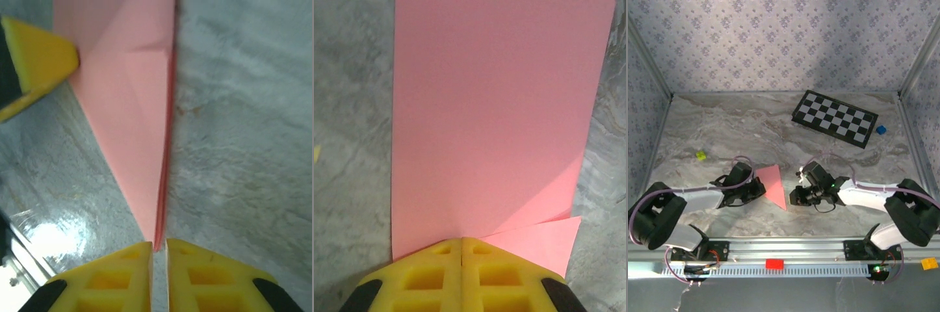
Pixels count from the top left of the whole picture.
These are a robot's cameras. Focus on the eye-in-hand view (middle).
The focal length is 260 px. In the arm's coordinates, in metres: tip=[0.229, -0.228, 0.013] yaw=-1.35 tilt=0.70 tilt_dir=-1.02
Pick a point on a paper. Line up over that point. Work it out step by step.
Paper: pixel (491, 117)
Where the gripper would land: (456, 250)
Error right in the picture ≈ 0.014 m
Error up in the picture ≈ 0.048 m
Picture right, in the arm's axes = (cos(yaw), sin(yaw)) = (cos(-1.35), sin(-1.35)) = (0.219, -0.976)
Picture up, in the arm's axes = (-sin(yaw), cos(yaw)) = (0.976, 0.219)
Move = error right × picture right + error up × picture up = 0.014 × (0.219, -0.976) + 0.048 × (0.976, 0.219) = (0.050, -0.003) m
New position = tip + move = (0.229, -0.228) + (0.050, -0.003) = (0.279, -0.231) m
Distance to move = √(0.050² + (-0.003)²) = 0.050 m
Already lined up (within 0.02 m)? 0.050 ≥ 0.02, so no
